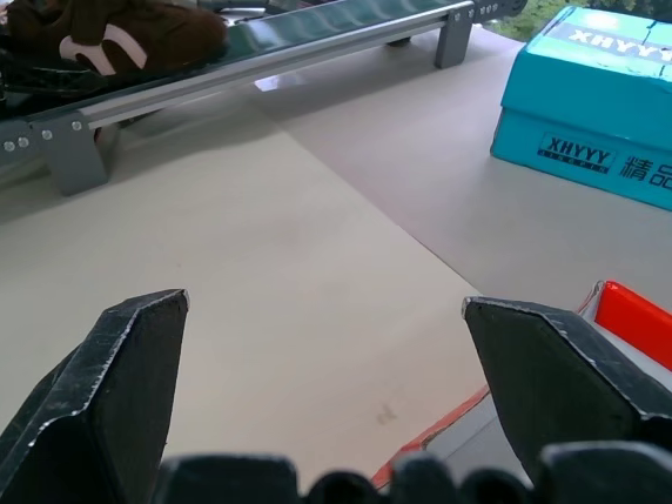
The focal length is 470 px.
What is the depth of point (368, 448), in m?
0.210
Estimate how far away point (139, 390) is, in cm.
7.1
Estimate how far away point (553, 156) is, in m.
0.389
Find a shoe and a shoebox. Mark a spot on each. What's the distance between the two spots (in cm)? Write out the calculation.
Shoe: at (120, 38), depth ≈ 32.7 cm
Shoebox: at (586, 100), depth ≈ 35.5 cm
Difference in the image plane ≈ 34.9 cm
Depth difference = 35.5 - 32.7 = 2.8 cm
Distance = sqrt(difference in the image plane^2 + depth difference^2) = sqrt(34.9^2 + 2.8^2) = 35.0 cm
